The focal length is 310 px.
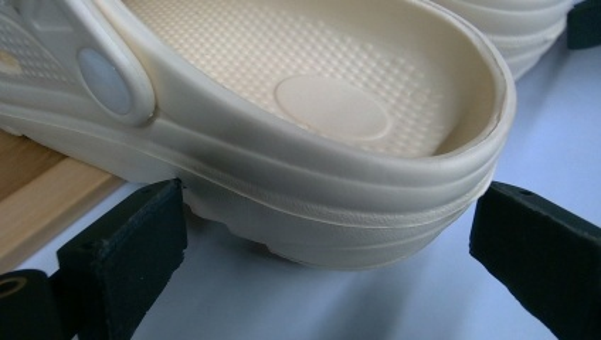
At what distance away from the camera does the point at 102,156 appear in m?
0.11

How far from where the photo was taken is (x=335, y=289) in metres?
0.12

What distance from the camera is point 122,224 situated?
2.48 inches

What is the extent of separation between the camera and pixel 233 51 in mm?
152

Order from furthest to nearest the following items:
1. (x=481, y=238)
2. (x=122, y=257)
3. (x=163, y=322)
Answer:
1. (x=163, y=322)
2. (x=481, y=238)
3. (x=122, y=257)

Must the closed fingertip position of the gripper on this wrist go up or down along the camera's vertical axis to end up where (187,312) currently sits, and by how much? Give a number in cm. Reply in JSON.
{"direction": "down", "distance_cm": 4.4}

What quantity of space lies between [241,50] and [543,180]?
167 millimetres

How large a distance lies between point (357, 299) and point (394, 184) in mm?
69

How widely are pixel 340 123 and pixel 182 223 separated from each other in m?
0.08

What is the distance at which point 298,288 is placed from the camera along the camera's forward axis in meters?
0.12

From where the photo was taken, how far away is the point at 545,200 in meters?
0.07

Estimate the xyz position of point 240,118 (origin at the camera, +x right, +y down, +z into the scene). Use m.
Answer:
(-0.013, -0.011, 0.065)

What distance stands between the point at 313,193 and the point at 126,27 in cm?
5.5

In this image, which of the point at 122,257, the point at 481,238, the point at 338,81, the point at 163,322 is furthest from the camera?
the point at 338,81

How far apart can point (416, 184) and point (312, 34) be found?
0.12 m

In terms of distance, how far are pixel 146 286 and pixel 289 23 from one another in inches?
5.66

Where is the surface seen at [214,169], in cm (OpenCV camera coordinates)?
(-2.2, 0.0, 8.0)

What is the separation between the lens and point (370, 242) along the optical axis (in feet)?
0.26

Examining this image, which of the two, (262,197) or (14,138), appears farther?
(14,138)

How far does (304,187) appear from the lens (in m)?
0.07

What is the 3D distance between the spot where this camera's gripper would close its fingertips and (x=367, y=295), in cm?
4.5

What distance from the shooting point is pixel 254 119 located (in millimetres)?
65

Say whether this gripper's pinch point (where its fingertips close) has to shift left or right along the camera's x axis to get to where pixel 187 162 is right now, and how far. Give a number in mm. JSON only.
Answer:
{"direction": "left", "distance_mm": 40}

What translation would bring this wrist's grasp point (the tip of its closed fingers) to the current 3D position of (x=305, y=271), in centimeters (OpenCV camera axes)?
(-0.8, 3.3, 0.9)

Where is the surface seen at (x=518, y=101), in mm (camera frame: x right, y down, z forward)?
(131, -42, 184)

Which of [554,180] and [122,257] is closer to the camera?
[122,257]

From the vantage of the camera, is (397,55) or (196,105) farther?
(397,55)
